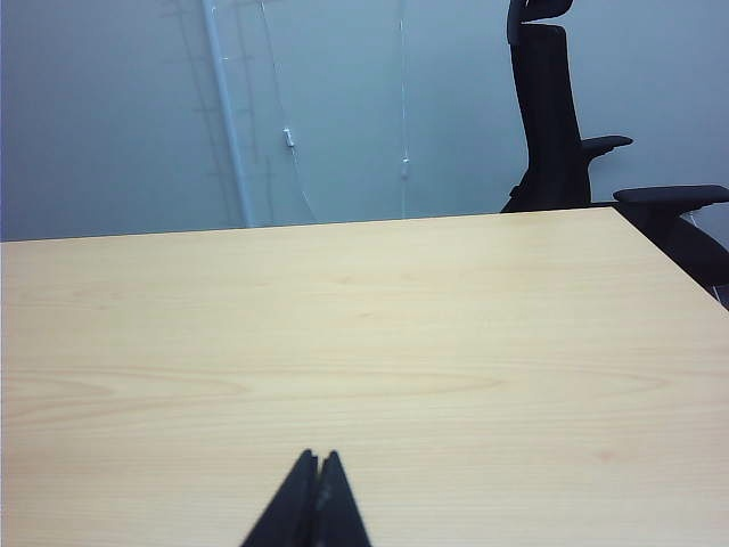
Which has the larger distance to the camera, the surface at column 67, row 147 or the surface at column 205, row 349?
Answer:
the surface at column 67, row 147
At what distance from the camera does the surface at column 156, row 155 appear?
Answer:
1913mm
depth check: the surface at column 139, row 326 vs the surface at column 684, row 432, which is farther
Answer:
the surface at column 139, row 326
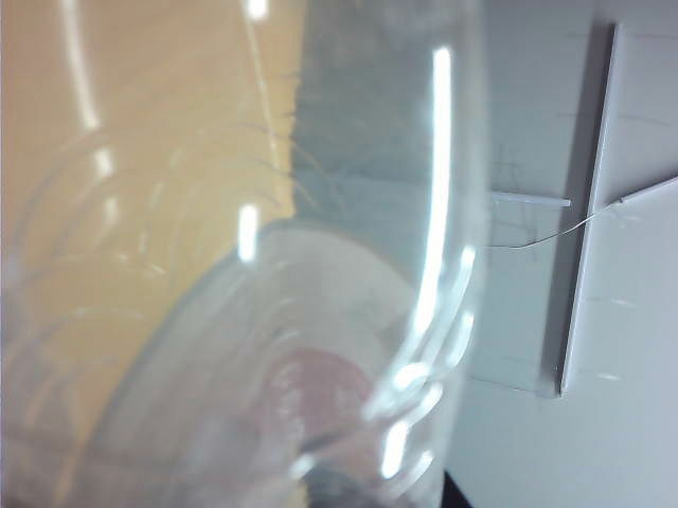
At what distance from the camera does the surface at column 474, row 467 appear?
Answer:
1651mm
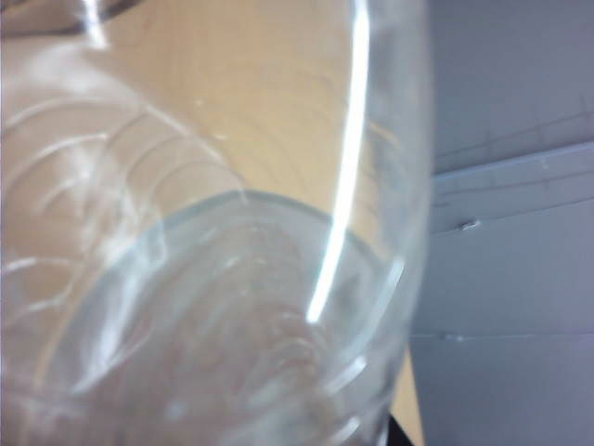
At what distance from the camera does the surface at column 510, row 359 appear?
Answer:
1535mm
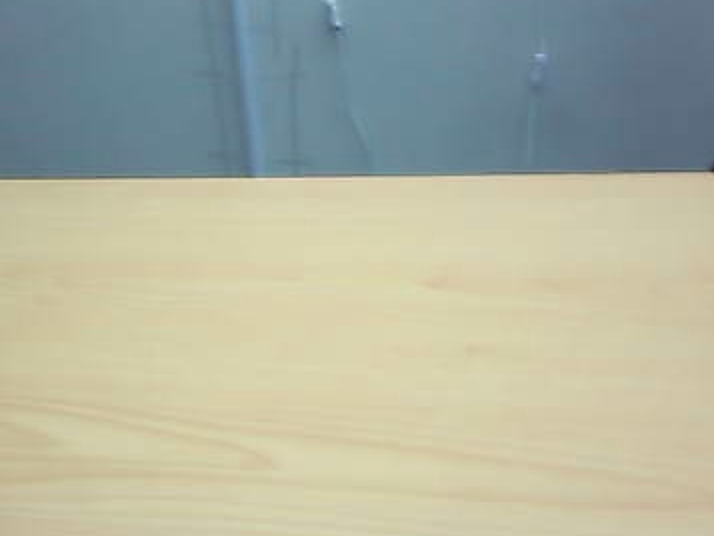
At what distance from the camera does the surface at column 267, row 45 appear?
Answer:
1928mm
